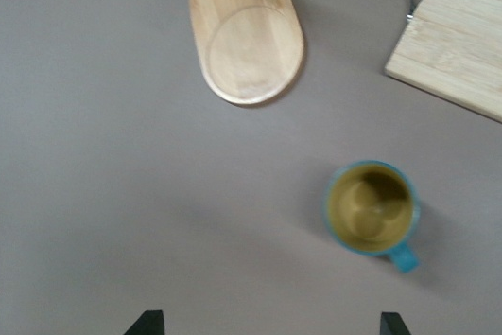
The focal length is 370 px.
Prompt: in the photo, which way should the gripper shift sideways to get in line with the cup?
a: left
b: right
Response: b

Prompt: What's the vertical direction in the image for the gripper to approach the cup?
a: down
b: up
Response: b

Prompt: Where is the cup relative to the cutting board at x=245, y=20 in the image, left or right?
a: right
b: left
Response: a

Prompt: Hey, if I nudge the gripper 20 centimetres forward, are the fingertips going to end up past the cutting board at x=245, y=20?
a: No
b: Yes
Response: a

